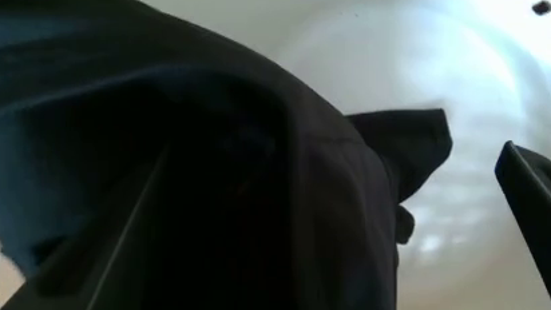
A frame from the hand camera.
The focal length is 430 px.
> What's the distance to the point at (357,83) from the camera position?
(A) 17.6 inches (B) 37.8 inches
(A)
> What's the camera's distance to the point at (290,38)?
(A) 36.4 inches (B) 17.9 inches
(B)
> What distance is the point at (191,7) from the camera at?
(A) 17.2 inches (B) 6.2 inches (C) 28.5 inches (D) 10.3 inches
(A)
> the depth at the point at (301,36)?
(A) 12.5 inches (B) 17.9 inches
(B)
